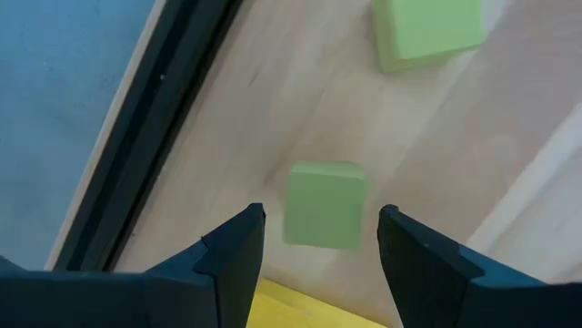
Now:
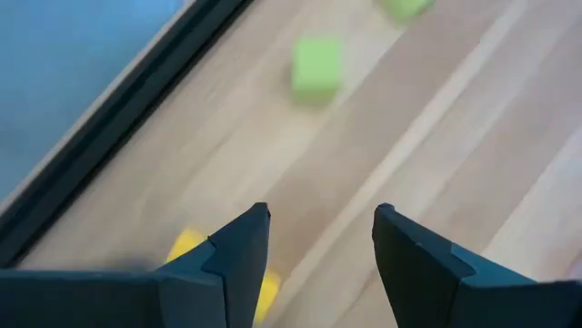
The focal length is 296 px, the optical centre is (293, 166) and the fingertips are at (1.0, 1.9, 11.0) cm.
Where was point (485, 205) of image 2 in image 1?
out of view
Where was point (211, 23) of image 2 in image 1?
out of view
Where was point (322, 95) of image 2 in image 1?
[435, 59]
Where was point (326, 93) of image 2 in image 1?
[443, 56]
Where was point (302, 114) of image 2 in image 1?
[406, 85]
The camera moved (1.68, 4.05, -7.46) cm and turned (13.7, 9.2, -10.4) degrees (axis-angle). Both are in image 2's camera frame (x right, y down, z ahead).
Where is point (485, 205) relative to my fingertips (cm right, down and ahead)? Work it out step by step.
Same point in image 1: out of view, so can't triangulate
Estimated depth ~ 20.5 cm
Right of the camera ~ 13.5 cm
Down from the camera ~ 2.7 cm
Offset = (right, down, depth) - fingertips = (13.5, 2.7, 20.5) - (1.0, 1.9, 11.0) = (12.5, 0.8, 9.5) cm
Between the fingers? no
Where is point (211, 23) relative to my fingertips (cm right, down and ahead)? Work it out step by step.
Same point in image 1: out of view, so can't triangulate
Estimated depth ~ 20.6 cm
Right of the camera ~ -5.8 cm
Down from the camera ~ -10.1 cm
Offset = (right, down, depth) - fingertips = (-5.8, -10.1, 20.6) - (1.0, 1.9, 11.0) = (-6.8, -12.0, 9.6) cm
Between the fingers? no
